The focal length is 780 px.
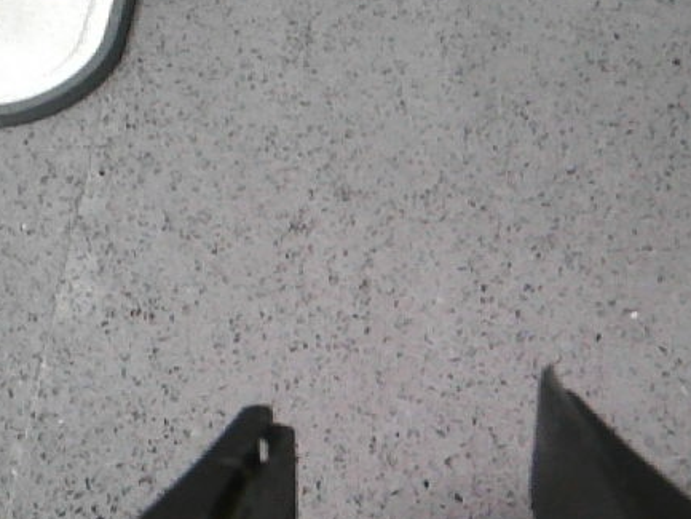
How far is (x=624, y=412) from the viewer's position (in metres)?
0.242

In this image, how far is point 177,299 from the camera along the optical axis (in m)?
0.280

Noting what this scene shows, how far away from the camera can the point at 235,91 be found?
328mm

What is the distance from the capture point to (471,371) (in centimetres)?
25.4

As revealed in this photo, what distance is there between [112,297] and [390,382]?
103 mm

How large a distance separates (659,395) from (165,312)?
0.546 ft

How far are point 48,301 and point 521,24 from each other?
0.715 feet

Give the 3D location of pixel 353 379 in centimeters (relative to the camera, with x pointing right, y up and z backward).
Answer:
(0.3, -3.9, -25.7)

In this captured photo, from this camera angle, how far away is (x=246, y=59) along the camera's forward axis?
1.105ft

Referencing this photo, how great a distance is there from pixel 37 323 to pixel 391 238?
0.414 feet

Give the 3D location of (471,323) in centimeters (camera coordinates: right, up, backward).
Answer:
(4.2, -2.2, -26.3)

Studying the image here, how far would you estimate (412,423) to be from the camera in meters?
0.248

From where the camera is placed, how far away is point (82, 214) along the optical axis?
0.303 meters

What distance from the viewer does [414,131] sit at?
0.308 meters

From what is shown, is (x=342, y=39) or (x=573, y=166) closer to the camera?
(x=573, y=166)

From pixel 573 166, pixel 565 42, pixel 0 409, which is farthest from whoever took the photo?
pixel 565 42

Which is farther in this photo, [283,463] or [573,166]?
[573,166]

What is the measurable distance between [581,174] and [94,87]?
0.660 ft

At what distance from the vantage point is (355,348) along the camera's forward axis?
263 millimetres

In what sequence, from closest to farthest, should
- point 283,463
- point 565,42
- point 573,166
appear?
point 283,463, point 573,166, point 565,42

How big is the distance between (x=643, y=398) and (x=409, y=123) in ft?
0.447

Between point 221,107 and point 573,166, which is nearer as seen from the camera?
point 573,166

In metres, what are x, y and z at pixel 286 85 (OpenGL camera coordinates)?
(-0.024, 0.072, -0.327)
